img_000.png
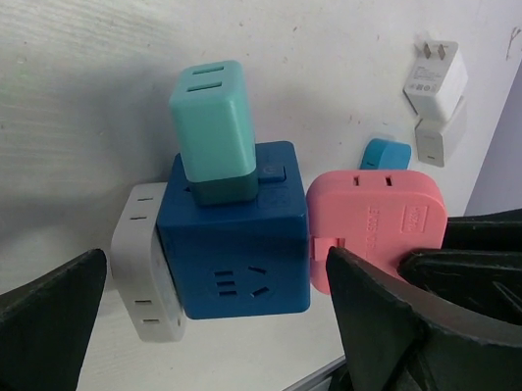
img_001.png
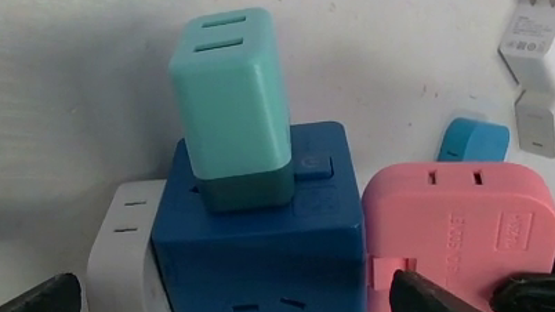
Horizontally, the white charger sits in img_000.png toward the left.
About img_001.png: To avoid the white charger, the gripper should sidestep right.
